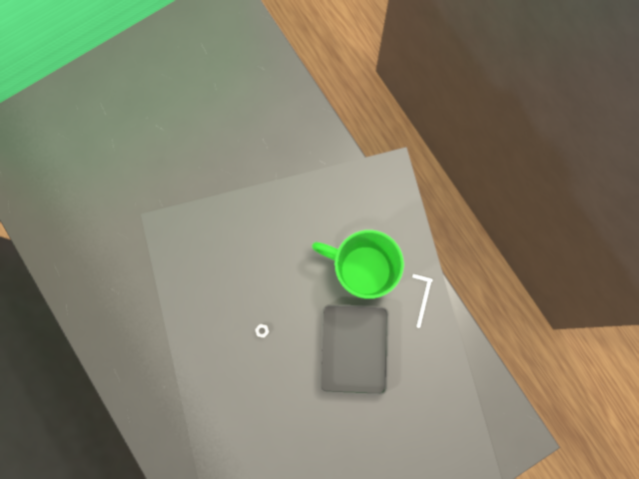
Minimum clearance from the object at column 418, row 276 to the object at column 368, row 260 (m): 0.030 m
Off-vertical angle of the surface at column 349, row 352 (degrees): 90°
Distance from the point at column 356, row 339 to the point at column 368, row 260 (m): 0.112 m
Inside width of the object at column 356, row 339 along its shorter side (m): 0.088 m
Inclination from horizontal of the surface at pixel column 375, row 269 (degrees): 0°
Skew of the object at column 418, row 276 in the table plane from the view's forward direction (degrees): 19°
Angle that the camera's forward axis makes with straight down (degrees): 9°
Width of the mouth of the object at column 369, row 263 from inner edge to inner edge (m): 0.083 m
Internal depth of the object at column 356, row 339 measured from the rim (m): 0.018 m
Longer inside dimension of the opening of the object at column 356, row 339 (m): 0.116 m
